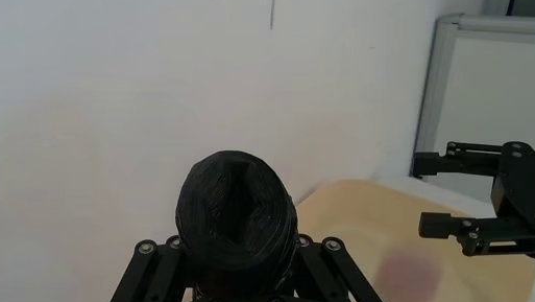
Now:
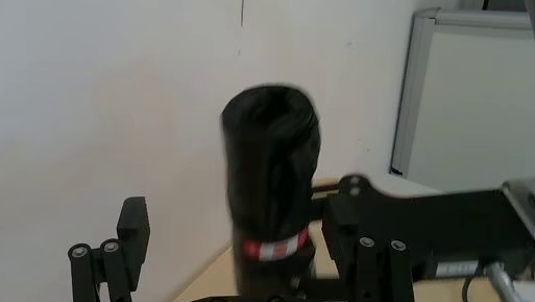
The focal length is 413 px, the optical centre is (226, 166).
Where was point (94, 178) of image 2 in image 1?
[130, 170]
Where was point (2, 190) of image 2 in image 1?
[49, 178]
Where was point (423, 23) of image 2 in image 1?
[447, 28]
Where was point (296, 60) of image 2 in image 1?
[321, 62]
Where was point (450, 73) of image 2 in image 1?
[472, 78]
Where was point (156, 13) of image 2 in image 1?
[192, 15]
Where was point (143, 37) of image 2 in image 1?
[179, 38]
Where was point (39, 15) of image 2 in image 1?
[88, 16]
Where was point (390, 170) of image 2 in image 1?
[411, 173]
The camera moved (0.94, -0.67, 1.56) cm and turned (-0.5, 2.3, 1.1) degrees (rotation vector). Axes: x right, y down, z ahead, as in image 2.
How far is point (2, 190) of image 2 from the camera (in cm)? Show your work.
Same point in image 1: (49, 178)
Lens distortion: small
With the camera's turn undone = (49, 178) rotated by (0.5, -2.3, -1.1) degrees = (29, 178)
Shift in x = 29 − 2 = 27 px
Pixels from centre = 29 − 226 = -197 px
Depth = (focal length × move right − pixels from centre × move ahead) ÷ shift = (413 × 0.94 − (-197) × 1.56) ÷ 27 = (388.22 − (-307.32)) ÷ 27 = 695.54 ÷ 27 = 25.8 cm
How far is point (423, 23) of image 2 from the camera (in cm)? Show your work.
Same point in image 1: (447, 28)
Lens distortion: small
With the camera's turn undone = (447, 28) rotated by (0.5, -2.3, -1.1) degrees = (424, 23)
Shift in x = 424 − 423 = 1 px, too small to triangulate
Estimated depth ≈ 67.5 cm
